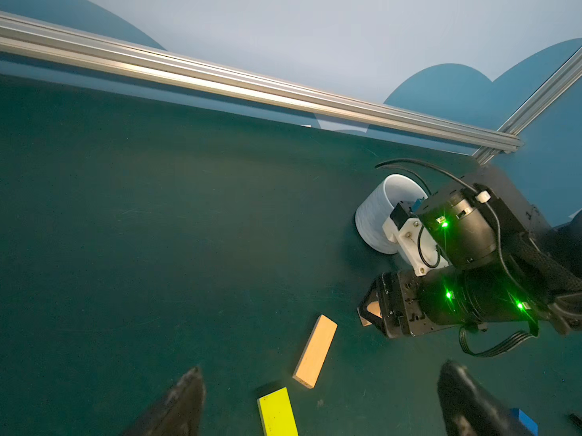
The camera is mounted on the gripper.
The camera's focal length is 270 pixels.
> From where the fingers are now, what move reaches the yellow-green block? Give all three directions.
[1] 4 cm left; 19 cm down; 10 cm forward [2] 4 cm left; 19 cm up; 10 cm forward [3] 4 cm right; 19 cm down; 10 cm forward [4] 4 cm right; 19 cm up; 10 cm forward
1
